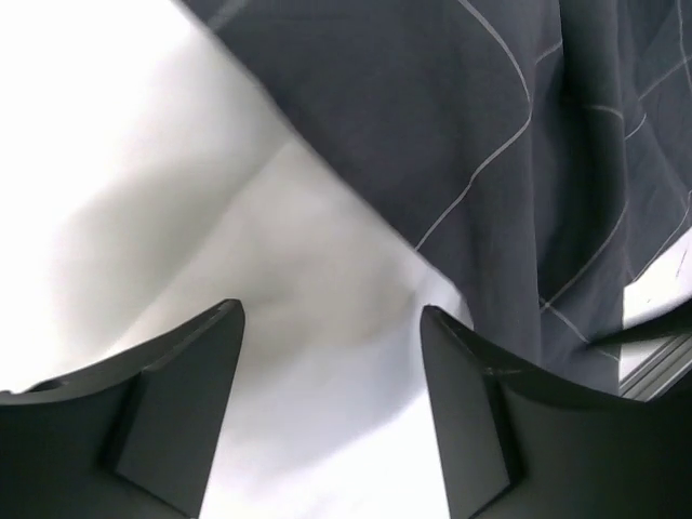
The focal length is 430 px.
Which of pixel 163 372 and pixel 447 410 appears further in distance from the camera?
pixel 447 410

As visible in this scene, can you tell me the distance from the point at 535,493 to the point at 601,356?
0.212 meters

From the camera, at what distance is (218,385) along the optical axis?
0.414 ft

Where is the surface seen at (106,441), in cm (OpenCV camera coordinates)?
(-3.9, 2.9, 6.9)

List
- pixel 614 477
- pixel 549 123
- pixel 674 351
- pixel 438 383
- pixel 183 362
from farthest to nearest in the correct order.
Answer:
pixel 674 351
pixel 549 123
pixel 438 383
pixel 183 362
pixel 614 477

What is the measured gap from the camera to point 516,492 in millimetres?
70

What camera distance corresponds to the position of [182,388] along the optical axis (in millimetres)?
99

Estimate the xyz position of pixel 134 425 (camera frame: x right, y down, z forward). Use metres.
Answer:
(-0.039, 0.030, 0.078)

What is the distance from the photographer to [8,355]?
12.3cm

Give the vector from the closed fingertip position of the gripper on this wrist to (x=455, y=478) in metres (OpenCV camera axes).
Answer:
(0.033, 0.036, -0.046)

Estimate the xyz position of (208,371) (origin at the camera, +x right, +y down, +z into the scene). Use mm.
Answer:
(-38, 30, 117)

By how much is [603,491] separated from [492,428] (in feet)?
0.089

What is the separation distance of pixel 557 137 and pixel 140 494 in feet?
0.780

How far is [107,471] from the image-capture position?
0.069 metres

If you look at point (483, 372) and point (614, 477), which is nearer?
point (614, 477)

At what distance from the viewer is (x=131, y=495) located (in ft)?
0.258

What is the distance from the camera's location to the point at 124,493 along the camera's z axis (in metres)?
0.076

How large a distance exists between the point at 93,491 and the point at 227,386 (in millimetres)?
66

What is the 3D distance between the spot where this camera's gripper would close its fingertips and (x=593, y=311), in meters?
0.164

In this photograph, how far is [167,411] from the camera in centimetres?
9.1

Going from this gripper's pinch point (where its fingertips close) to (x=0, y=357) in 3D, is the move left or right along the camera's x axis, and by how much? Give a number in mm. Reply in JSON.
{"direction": "left", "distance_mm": 95}

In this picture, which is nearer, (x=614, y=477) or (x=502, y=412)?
(x=614, y=477)

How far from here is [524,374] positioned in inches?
3.32

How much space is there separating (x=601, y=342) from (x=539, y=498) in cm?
21.2

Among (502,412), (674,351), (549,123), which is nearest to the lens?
(502,412)

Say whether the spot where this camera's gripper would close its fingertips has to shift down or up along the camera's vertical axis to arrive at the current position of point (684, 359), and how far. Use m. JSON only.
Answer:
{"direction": "down", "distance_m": 0.085}

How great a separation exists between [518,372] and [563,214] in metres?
0.173
